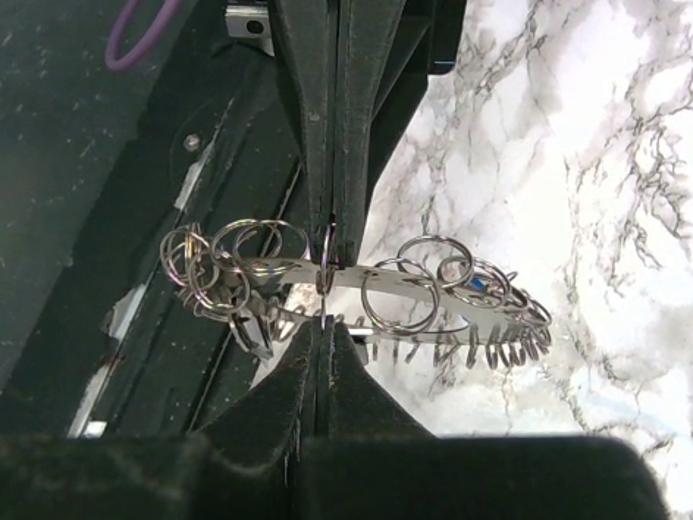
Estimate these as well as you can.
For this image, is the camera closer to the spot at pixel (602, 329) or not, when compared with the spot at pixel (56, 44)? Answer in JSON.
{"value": true}
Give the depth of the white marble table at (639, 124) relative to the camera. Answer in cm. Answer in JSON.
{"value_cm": 39.2}
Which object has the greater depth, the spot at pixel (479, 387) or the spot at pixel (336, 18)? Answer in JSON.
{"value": "spot at pixel (479, 387)"}
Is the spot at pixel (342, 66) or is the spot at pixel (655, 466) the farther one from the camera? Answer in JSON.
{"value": "spot at pixel (655, 466)"}
